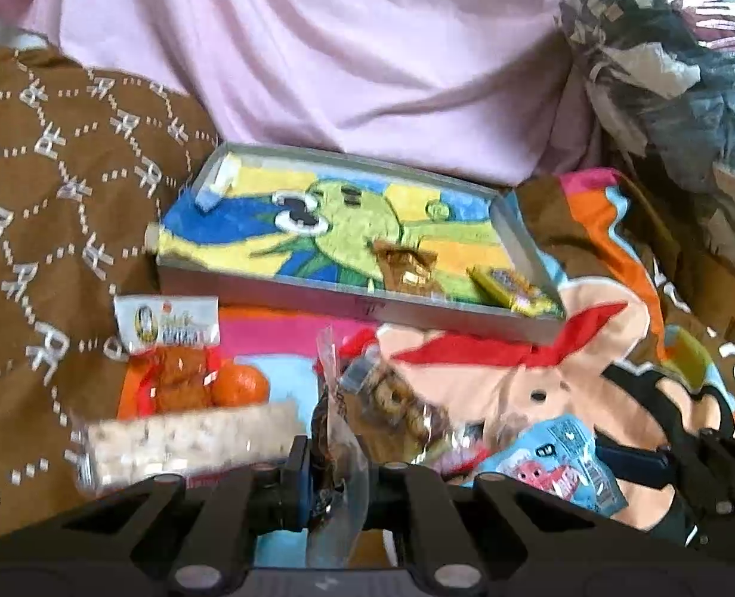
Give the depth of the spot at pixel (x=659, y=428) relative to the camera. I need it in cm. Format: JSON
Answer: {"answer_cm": 29.3}
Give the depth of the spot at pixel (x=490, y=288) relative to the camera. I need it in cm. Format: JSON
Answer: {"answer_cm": 39.8}
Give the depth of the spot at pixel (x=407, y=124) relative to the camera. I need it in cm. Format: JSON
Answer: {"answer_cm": 58.0}
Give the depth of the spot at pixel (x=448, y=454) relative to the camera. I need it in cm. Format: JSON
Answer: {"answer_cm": 28.1}
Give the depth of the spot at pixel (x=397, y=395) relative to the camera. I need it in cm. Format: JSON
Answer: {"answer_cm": 29.6}
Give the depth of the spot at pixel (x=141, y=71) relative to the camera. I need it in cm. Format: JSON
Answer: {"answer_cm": 45.1}
